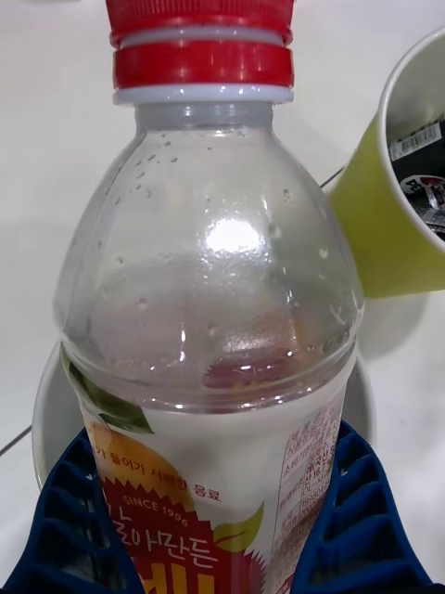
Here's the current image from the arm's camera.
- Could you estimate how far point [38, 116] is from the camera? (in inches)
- 19 in
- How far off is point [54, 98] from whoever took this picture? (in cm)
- 48 cm
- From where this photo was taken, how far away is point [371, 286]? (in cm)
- 41 cm
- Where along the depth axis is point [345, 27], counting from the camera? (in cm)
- 54 cm
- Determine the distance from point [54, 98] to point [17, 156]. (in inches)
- 4 in
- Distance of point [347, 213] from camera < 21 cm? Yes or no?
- No
